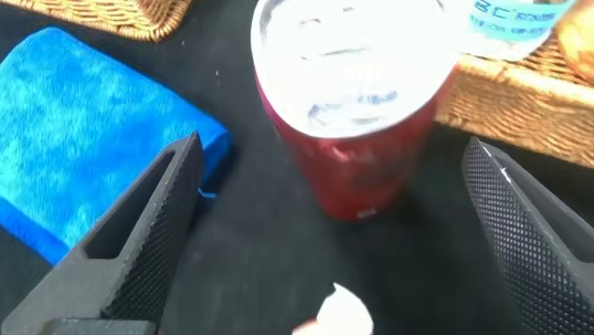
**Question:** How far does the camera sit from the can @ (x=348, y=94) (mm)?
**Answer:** 89 mm.

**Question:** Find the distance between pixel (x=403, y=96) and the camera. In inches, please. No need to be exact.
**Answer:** Its depth is about 3 in.

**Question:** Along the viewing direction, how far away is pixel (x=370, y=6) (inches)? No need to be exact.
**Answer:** Close to 4 in.

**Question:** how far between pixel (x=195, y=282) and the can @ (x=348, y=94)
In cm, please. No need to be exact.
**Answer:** About 18 cm.

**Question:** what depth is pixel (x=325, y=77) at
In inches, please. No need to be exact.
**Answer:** Estimated at 4 in.

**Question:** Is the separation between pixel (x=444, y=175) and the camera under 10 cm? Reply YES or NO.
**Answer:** NO.

